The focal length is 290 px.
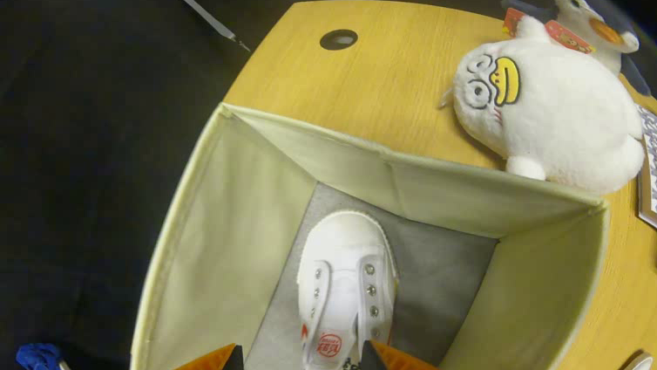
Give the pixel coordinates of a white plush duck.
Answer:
[549, 115]

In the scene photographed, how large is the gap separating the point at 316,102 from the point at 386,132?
0.111 meters

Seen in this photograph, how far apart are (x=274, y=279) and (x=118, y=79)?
27.15 inches

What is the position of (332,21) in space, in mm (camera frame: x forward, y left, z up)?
(420, -15, 330)

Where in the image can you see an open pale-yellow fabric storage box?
(206, 259)

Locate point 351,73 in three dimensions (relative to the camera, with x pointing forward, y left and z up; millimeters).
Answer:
(365, -34, 176)

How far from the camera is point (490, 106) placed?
0.213 m

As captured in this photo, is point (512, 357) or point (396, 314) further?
point (396, 314)

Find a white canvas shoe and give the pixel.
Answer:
(345, 293)

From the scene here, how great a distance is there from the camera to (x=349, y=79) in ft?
1.187

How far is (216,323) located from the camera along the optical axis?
19.8 cm

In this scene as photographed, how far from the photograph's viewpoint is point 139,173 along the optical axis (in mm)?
664

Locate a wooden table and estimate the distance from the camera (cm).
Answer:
(381, 76), 34.6 cm

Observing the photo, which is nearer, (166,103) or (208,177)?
(208,177)

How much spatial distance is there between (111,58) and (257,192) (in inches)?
26.52

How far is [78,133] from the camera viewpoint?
488mm

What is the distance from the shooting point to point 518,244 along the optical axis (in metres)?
0.178

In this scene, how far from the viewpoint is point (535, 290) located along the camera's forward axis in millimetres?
123

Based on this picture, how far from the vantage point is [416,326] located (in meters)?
0.241

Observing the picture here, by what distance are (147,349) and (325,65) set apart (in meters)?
0.429

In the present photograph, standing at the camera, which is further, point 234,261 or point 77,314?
point 77,314
